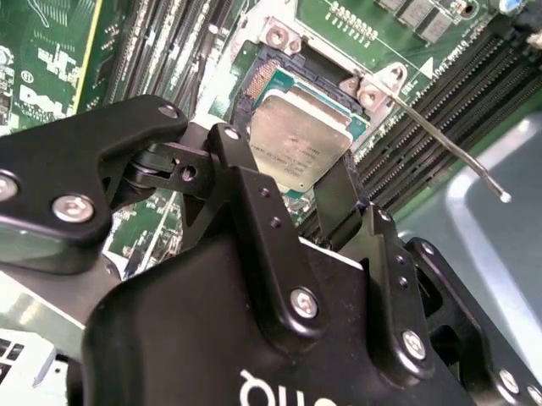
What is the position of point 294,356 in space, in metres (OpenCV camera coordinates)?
(0.005, 0.030, 0.064)

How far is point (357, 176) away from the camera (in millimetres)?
146

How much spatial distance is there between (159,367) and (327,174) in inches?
4.80

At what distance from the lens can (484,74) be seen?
0.135m

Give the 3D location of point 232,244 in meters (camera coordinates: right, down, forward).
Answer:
(-0.009, 0.010, 0.080)

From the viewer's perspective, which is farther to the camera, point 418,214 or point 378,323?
point 418,214

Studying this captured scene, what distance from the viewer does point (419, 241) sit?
0.127 metres

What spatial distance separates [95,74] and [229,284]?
10.1 centimetres

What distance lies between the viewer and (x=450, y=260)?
0.155 m

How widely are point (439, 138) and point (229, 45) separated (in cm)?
8.8

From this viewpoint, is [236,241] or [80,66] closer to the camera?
[236,241]

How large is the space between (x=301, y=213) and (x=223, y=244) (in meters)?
0.118

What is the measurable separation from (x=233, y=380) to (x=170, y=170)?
0.068 meters

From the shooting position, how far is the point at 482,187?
0.526 ft

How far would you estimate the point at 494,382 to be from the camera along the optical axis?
8.3cm

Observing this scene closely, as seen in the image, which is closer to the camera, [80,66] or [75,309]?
[75,309]

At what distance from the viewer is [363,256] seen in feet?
0.352

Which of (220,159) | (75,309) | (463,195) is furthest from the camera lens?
(463,195)

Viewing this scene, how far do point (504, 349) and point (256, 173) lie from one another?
8.7cm

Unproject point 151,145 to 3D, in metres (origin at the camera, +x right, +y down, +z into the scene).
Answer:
(-0.034, -0.016, 0.097)

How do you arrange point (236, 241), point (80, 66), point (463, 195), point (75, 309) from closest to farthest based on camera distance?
point (75, 309), point (236, 241), point (80, 66), point (463, 195)

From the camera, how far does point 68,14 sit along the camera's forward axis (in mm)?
132

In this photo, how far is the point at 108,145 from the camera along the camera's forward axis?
8.0 cm
